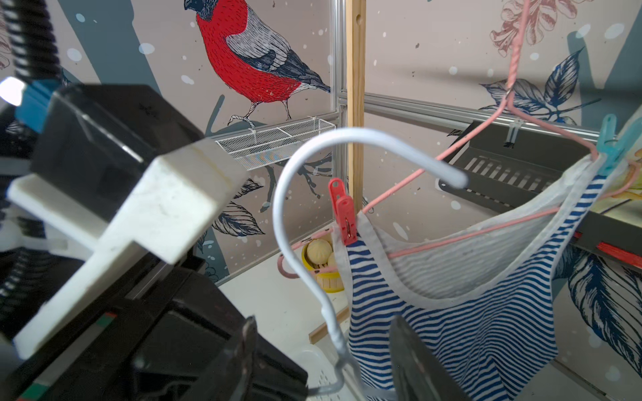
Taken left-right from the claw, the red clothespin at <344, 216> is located 1.6 cm to the right.
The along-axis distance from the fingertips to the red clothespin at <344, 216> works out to 8.4 cm.
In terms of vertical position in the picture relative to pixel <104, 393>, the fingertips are further up.
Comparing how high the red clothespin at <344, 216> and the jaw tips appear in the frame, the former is higher.
